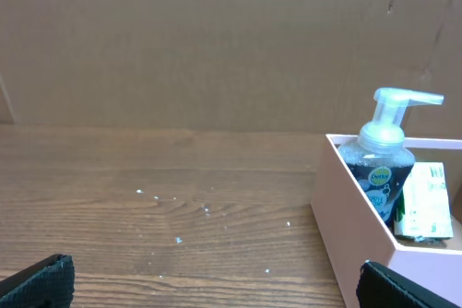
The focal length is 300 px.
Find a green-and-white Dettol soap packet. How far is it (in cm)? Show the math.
Location: (422, 216)
Endpoints: (423, 162), (423, 236)
Span in pixels = 236 - 162 = 74 px
Real span ≈ 8.4 cm
Depth = focal length × real span / span in pixels = 300 × 8.4 / 74 = 34.1 cm
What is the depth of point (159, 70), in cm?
56.1
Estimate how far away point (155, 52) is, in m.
0.545
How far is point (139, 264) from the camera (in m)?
0.311
